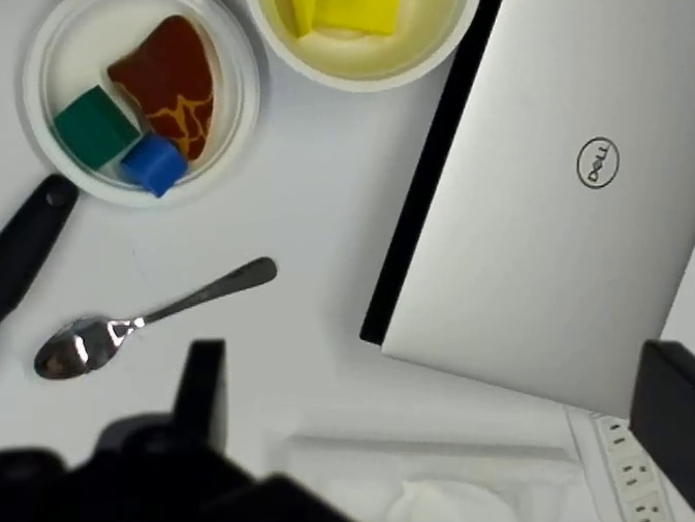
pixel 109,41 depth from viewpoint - 0.49 metres
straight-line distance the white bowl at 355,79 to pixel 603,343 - 0.26 metres
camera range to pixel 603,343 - 0.57 metres
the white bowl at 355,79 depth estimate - 0.49 metres
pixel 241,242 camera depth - 0.54 metres
